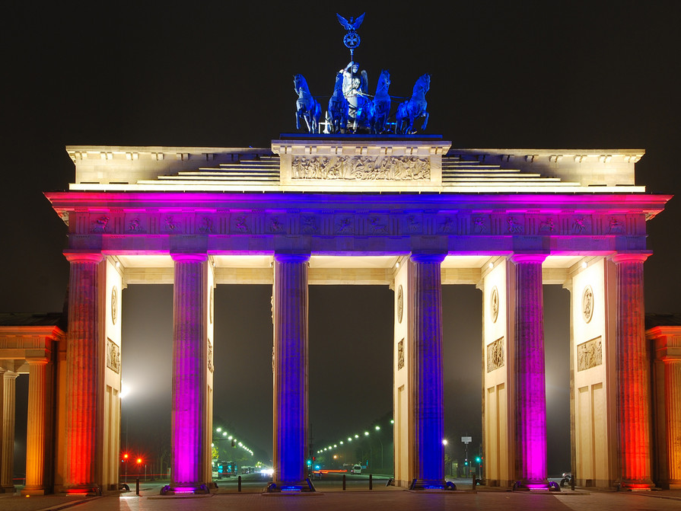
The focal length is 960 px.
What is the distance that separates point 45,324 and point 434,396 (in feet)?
70.0

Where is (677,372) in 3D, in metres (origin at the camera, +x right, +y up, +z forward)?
(18.82, -6.50, 53.73)

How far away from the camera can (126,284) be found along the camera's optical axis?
59.3 metres

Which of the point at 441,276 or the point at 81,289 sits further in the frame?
the point at 441,276

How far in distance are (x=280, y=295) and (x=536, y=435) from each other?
51.2ft

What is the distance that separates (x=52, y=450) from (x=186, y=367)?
8543 mm

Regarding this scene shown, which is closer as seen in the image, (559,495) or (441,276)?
(559,495)

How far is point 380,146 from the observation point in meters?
53.4

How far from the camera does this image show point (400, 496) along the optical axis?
4477 cm

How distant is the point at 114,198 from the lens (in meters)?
51.6

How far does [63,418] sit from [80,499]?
297 inches

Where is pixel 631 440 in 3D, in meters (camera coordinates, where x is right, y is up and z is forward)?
(15.47, -9.81, 51.08)

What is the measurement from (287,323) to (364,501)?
13.3 meters

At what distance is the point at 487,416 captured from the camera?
5888 centimetres

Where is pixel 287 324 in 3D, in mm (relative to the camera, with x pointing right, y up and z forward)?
(-2872, -3693, 51946)

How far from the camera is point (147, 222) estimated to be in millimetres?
52185

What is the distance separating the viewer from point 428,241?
52.8 m

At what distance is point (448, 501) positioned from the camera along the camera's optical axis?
40706 millimetres

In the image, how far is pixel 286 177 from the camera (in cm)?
5348

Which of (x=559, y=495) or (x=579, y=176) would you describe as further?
(x=579, y=176)

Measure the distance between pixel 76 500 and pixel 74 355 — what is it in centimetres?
868
